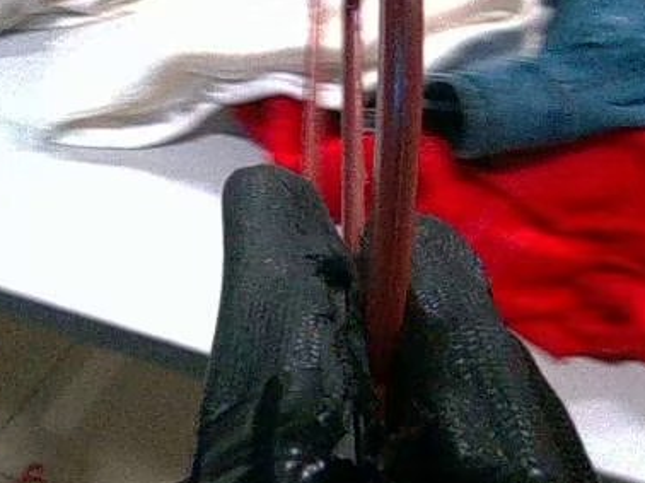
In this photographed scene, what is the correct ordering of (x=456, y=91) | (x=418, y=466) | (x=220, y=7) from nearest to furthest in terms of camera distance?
(x=418, y=466)
(x=456, y=91)
(x=220, y=7)

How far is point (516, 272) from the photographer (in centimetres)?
27.2

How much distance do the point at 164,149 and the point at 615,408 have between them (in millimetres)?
256

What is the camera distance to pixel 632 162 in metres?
0.27

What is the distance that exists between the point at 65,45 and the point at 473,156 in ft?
1.15

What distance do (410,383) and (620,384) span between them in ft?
0.78

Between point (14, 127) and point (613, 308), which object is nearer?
point (613, 308)

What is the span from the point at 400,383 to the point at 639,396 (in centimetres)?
23.6

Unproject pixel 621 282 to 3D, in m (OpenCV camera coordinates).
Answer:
(0.113, 0.015, 0.269)

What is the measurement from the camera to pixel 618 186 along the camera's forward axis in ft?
0.88

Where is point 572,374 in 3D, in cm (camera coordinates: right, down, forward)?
(9.6, 5.0, 27.5)

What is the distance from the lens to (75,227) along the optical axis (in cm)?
32.8

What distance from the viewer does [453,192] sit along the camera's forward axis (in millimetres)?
273

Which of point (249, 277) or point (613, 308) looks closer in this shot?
point (249, 277)

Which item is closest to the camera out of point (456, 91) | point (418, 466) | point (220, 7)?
point (418, 466)

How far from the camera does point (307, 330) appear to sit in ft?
0.20

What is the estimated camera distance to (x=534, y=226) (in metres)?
0.27

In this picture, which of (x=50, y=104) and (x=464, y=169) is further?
(x=50, y=104)

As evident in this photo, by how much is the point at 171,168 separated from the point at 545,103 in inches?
7.79

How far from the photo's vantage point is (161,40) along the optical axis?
0.38 m

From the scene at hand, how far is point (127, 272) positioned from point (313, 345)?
26.1cm

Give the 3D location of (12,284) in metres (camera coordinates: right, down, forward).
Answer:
(-0.132, 0.018, 0.296)

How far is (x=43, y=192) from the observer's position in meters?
0.35
